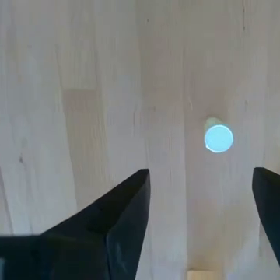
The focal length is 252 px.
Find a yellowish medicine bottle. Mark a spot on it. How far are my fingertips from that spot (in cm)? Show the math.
Where the fingertips would meet: at (202, 181), depth ≈ 10.9 cm
Yellowish medicine bottle: at (218, 139), depth ≈ 23.0 cm
Ahead = object depth − fingertip depth = 23.0 − 10.9 = 12.1 cm
Right of the fingertips ≈ 2.7 cm
Down from the fingertips ≈ -1.7 cm
Total distance = √(ahead² + right² + down²) = √(12.1² + 2.7² + (-1.7)²) = 12.5 cm
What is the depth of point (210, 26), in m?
0.27
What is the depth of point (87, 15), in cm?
27.4
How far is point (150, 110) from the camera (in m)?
0.29
